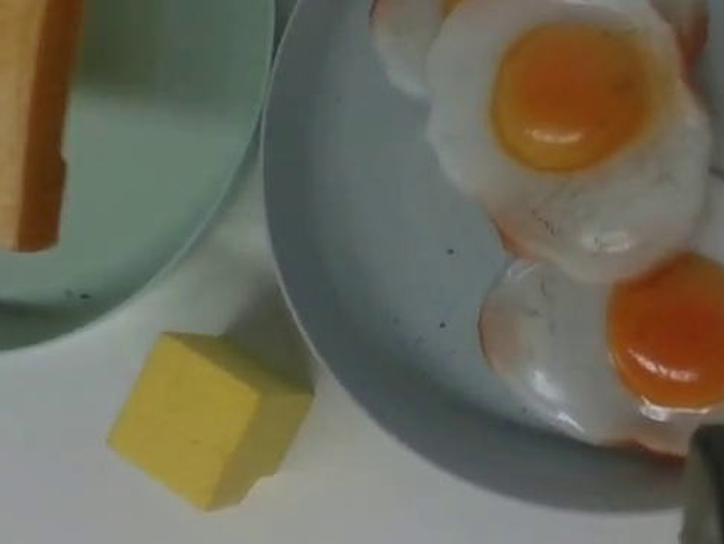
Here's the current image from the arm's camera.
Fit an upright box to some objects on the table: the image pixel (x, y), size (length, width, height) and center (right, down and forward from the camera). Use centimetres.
1. yellow block: [206, 420]; [3.9, 3.8, 3.6]; [-3.7, 3.9, 36.8] cm

